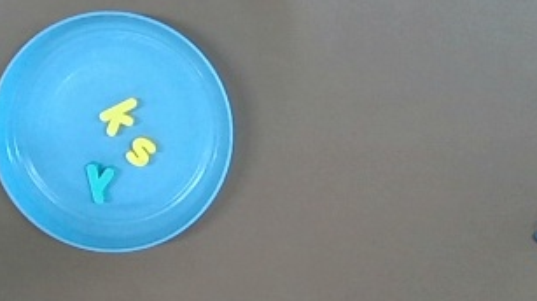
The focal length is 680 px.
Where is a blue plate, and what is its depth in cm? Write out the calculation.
Location: (184, 186)
Edge pixels: (111, 13), (111, 251)
Size in the image = 251 - 13 = 238 px
True size: about 19.7 cm
Distance from the camera = focal length * true size / size in the image = 680 * 19.7 / 238 = 56.3 cm
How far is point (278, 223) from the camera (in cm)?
58.4
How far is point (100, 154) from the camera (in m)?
0.571
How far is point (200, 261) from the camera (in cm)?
58.7
